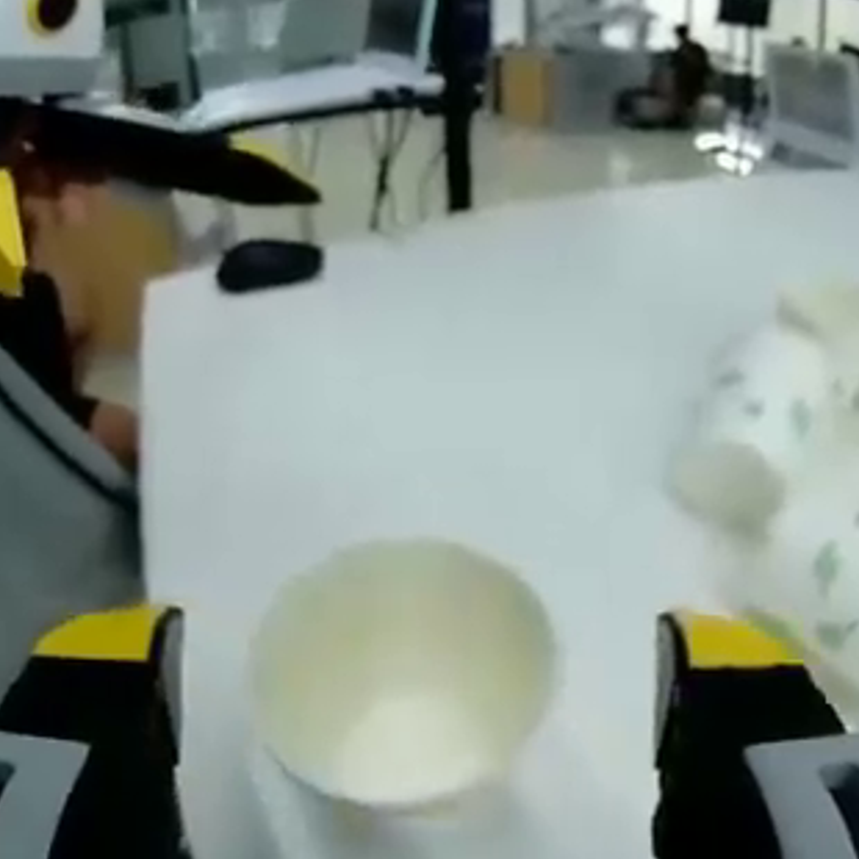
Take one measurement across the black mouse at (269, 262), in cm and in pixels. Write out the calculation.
Actual size ~ 9.4 cm
Endpoints: (218, 271), (322, 254)
Size in the image = sqrt((322 - 218)**2 + (271 - 254)**2) = 105 px
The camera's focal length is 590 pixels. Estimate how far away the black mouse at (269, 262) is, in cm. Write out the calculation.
Distance = focal length * actual size / size in the image = 590 * 9.4 / 105 = 52.8 cm
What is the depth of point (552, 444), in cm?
30.3
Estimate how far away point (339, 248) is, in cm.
57.0
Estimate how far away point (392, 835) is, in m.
0.141
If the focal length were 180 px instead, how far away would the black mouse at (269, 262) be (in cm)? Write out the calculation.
Distance = focal length * actual size / size in the image = 180 * 9.4 / 105 = 16.1 cm
